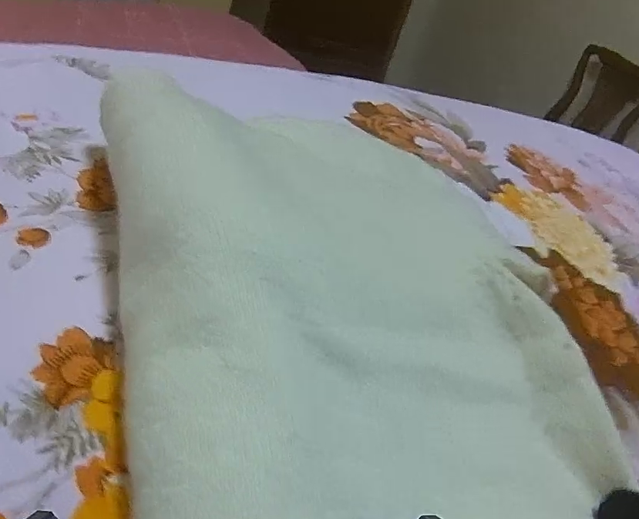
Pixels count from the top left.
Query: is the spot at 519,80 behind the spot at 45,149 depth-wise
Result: Yes.
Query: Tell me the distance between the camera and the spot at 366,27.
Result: 334.2 centimetres.
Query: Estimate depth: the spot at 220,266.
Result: 18.2 centimetres.
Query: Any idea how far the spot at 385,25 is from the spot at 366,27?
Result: 13.5 centimetres.
